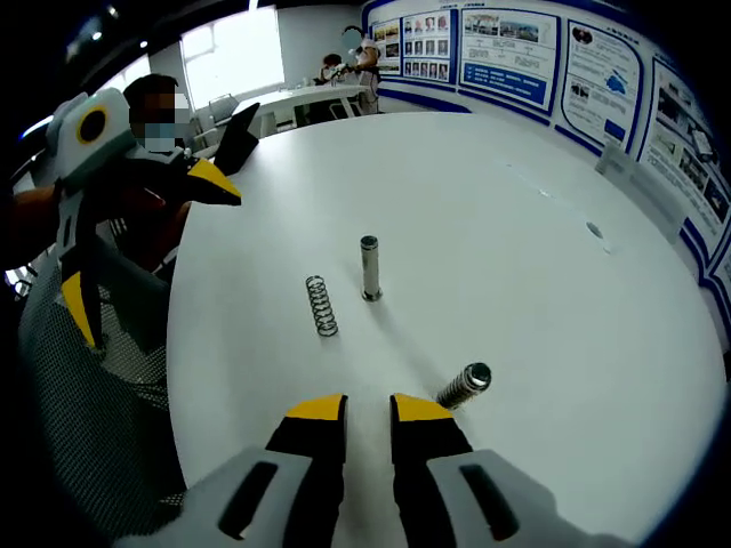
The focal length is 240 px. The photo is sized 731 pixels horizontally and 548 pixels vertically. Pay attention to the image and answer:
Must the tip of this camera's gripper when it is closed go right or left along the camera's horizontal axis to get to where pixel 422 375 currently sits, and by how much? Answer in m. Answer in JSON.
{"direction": "right", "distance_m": 0.032}

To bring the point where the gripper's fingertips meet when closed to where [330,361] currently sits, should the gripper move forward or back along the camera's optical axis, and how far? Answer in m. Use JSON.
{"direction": "forward", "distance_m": 0.039}

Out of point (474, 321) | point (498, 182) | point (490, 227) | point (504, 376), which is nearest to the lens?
point (504, 376)

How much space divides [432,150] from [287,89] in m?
3.303

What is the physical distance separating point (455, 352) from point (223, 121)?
4416mm

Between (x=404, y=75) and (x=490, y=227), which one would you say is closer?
(x=490, y=227)

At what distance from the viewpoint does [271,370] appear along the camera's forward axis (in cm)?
15.9

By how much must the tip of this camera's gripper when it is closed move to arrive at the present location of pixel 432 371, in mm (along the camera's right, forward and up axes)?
(40, 32, -1)

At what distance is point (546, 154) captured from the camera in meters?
0.496

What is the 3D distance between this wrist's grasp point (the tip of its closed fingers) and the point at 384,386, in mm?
29

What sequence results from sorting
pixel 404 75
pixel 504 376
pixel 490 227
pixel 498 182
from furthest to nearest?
pixel 404 75 → pixel 498 182 → pixel 490 227 → pixel 504 376

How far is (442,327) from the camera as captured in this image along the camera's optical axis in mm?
180

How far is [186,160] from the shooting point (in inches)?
4.62

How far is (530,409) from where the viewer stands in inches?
5.13

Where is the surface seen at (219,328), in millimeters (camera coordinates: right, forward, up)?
(-133, 181, -41)

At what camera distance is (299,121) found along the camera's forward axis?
258.6cm

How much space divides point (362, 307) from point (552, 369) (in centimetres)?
17.0

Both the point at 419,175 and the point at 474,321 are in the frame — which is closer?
the point at 474,321

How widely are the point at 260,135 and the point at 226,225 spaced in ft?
5.953

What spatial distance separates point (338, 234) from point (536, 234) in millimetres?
246

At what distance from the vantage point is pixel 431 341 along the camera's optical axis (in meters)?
0.172

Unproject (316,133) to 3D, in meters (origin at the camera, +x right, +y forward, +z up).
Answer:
(-0.135, 0.523, 0.381)

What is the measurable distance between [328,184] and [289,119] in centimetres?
425.6

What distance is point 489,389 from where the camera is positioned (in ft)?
0.475

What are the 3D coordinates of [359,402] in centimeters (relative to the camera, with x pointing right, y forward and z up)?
(-0.7, 14.5, -8.0)

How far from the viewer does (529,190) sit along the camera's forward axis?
330 millimetres

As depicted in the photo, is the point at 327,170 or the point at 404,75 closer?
the point at 327,170
